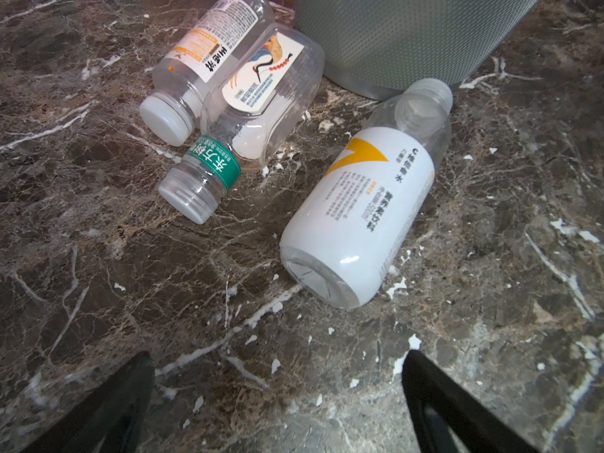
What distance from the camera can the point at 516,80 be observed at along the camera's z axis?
0.993 ft

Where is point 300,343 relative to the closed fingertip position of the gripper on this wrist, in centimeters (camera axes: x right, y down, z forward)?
(0.9, 3.0, 9.0)

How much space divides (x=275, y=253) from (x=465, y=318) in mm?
150

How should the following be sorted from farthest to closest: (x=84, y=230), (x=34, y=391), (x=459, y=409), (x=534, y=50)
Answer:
1. (x=534, y=50)
2. (x=84, y=230)
3. (x=34, y=391)
4. (x=459, y=409)

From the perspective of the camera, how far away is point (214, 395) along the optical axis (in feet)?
0.548

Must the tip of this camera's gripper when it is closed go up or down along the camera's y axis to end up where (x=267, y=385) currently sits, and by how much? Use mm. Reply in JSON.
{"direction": "down", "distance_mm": 52}

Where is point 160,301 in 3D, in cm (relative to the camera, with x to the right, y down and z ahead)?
(-10.5, 5.1, 18.0)

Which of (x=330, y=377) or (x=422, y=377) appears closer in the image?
(x=422, y=377)

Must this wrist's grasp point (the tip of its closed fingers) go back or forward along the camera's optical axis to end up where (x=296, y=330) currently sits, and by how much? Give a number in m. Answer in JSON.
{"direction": "forward", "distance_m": 0.092}

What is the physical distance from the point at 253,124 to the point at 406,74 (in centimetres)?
15.3

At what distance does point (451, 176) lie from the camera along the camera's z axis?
24.9 centimetres

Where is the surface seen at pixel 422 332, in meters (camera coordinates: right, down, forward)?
(0.087, 0.073, 0.200)

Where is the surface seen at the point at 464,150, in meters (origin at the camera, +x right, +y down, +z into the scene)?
(0.155, -0.070, 0.262)

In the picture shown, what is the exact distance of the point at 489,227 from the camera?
0.237m

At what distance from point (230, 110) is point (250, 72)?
34 mm

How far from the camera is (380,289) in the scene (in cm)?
20.6

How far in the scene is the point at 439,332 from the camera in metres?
0.202

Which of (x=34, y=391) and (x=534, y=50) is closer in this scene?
(x=34, y=391)

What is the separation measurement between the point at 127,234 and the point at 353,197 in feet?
0.577

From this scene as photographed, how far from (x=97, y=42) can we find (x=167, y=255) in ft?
0.817

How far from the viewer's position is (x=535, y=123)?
28.4 cm

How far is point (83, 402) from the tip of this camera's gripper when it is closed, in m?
0.057

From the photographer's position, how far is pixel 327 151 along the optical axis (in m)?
0.242

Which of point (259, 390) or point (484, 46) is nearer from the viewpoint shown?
point (259, 390)

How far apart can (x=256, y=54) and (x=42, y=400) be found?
0.268 metres

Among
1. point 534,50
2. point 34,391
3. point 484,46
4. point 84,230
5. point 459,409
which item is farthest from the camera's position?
point 534,50

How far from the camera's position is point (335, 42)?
0.782ft
